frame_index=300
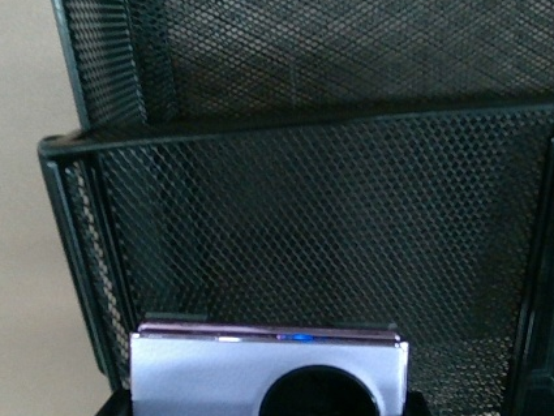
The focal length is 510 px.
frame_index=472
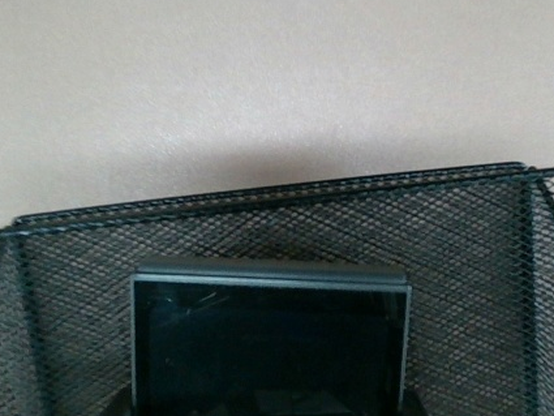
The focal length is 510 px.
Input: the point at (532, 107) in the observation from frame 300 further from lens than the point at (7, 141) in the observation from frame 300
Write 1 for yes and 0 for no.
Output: 0
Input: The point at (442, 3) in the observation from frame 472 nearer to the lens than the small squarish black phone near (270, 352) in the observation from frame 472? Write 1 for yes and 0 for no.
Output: 0
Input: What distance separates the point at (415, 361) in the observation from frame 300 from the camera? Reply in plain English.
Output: Close to 208 mm.
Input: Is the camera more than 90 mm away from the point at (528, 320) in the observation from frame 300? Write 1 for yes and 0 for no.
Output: 1
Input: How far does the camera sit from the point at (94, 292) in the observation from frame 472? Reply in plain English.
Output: About 241 mm from the camera.
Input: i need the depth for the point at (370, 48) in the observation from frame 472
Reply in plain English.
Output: The point at (370, 48) in the observation from frame 472 sits about 236 mm away.
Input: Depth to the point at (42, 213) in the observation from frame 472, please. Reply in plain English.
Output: The camera is 236 mm from the point at (42, 213) in the observation from frame 472.
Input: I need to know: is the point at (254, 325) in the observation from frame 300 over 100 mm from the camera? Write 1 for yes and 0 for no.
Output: 1
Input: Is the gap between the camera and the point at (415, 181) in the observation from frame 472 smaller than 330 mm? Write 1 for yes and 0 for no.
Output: 1
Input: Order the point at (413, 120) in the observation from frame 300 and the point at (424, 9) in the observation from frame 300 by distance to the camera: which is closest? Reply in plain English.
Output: Closer: the point at (413, 120) in the observation from frame 300
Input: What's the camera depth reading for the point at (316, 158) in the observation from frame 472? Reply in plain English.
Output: Somewhere near 240 mm.
